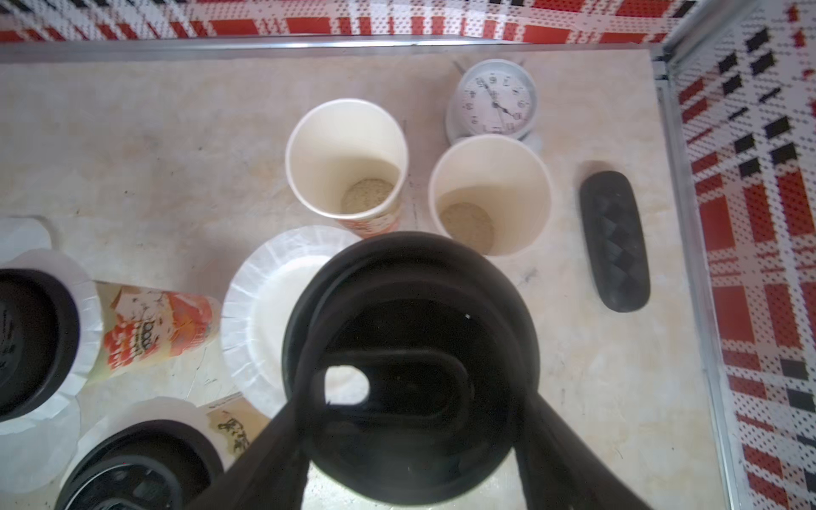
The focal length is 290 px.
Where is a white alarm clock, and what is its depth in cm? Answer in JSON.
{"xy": [491, 98], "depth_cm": 35.8}
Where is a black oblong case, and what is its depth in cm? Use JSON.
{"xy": [613, 241], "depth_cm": 33.5}
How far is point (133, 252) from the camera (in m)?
0.372
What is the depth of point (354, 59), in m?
0.417
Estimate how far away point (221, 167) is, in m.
0.391
